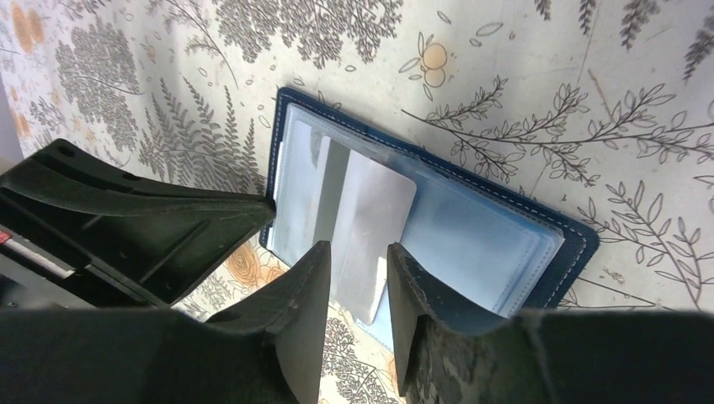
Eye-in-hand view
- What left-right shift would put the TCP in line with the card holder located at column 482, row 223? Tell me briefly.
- For the card holder located at column 482, row 223: 1.9 in to the right.
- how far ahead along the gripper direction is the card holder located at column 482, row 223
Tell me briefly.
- 0.2 in ahead.
